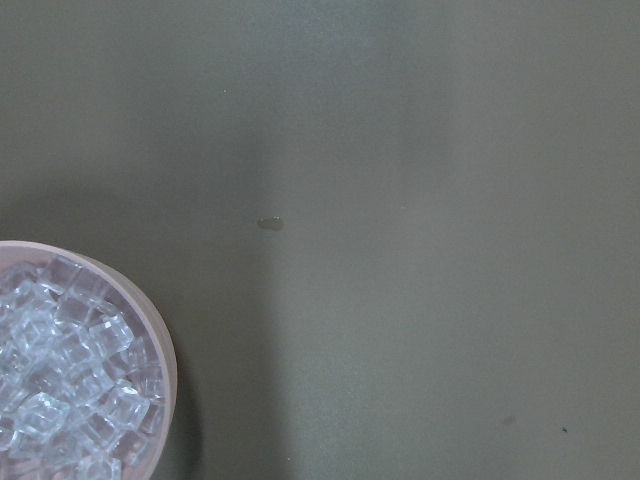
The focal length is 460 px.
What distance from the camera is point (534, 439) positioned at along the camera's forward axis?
1.263 ft

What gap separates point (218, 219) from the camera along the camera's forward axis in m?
0.385

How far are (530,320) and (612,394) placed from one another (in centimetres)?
9.3

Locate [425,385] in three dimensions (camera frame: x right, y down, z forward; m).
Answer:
(0.087, 0.123, 0.385)

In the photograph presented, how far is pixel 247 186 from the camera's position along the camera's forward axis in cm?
38.4

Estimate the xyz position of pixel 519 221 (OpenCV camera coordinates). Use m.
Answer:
(0.163, -0.014, 0.381)

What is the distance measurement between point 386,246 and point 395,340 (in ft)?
0.258

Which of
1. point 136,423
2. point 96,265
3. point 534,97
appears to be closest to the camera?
point 96,265

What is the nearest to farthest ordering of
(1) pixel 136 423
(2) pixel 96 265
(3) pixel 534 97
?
1. (2) pixel 96 265
2. (1) pixel 136 423
3. (3) pixel 534 97

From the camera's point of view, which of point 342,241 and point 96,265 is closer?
point 96,265

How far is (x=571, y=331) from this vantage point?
1.256 ft

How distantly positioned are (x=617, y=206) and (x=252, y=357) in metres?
0.327

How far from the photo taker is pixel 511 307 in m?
0.383

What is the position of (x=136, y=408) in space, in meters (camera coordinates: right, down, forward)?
(-0.134, 0.123, 0.335)

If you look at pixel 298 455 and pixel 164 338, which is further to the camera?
pixel 298 455

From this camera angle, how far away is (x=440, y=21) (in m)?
0.379

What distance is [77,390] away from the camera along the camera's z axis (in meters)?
0.328

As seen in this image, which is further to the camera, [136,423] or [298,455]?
[298,455]

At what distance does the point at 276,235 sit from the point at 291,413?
0.491ft

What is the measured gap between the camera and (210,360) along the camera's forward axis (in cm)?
38.7

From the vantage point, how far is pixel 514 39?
379mm

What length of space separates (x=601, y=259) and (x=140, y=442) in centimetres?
38.9

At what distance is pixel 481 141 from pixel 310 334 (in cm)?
21.3
